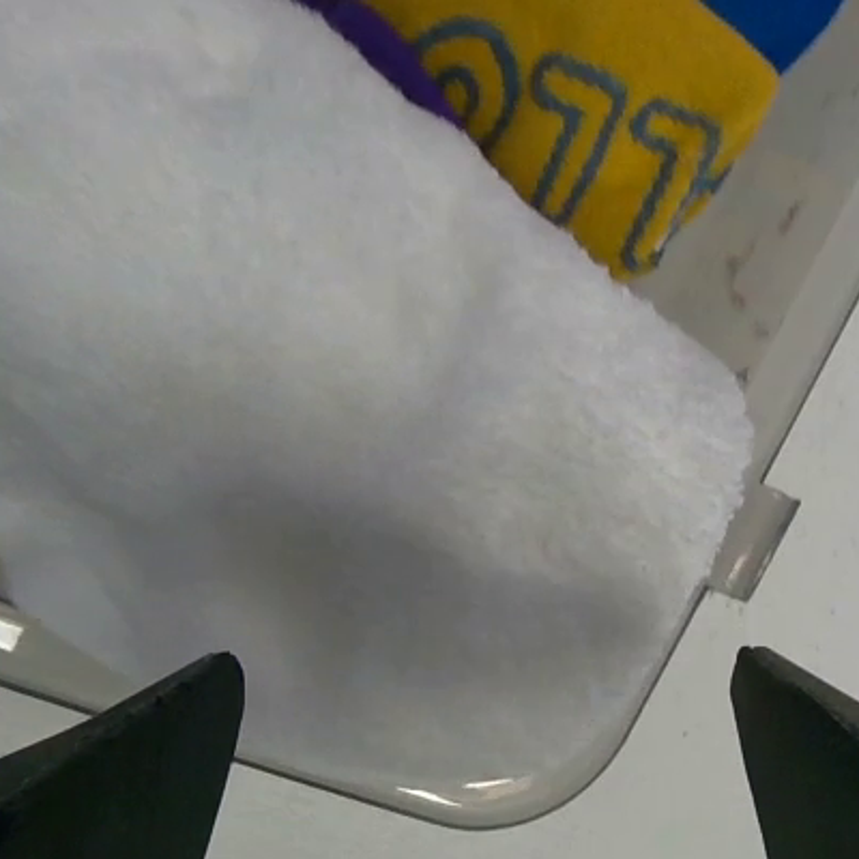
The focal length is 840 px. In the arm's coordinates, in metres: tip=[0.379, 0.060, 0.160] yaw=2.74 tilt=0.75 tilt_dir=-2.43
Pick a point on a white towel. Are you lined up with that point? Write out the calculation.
White towel: at (267, 366)
Going straight down, the gripper lands at: (447, 621)
Offset right in the image ≈ -0.034 m
Offset up in the image ≈ 0.051 m
Image right, in the arm's axes = (cos(yaw), sin(yaw)) = (cos(2.74), sin(2.74)) = (-0.920, 0.391)
Image up, in the arm's axes = (-sin(yaw), cos(yaw)) = (-0.391, -0.920)
Move = offset right × image right + offset up × image up = -0.034 × (-0.920, 0.391) + 0.051 × (-0.391, -0.920) = (0.011, -0.060) m
Goal = tip + move = (0.379, 0.060) + (0.011, -0.060) = (0.390, 0.000) m
Length of the move = √(0.011² + (-0.060)²) = 0.061 m
Lined up (within 0.02 m)? 0.061 ≥ 0.02, so no
